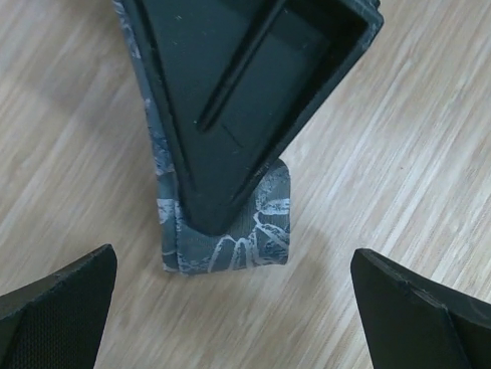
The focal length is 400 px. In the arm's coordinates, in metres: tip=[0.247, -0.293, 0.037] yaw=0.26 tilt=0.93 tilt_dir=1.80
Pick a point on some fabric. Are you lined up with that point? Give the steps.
Fabric: at (257, 239)
Going straight down, the gripper lands at: (237, 255)
Gap right in the picture ≈ 0.007 m
Gap up in the picture ≈ 0.006 m
Picture right, in the arm's axes = (cos(yaw), sin(yaw)) = (cos(0.26), sin(0.26)) = (0.966, 0.257)
Picture up, in the arm's axes = (-sin(yaw), cos(yaw)) = (-0.257, 0.966)
Move = gap right × picture right + gap up × picture up = 0.007 × (0.966, 0.257) + 0.006 × (-0.257, 0.966) = (0.005, 0.008) m
Goal = tip + move = (0.247, -0.293) + (0.005, 0.008) = (0.252, -0.285) m
Distance to move = √(0.005² + 0.008²) = 0.009 m
Lined up (within 0.02 m)? 0.009 < 0.02, so yes
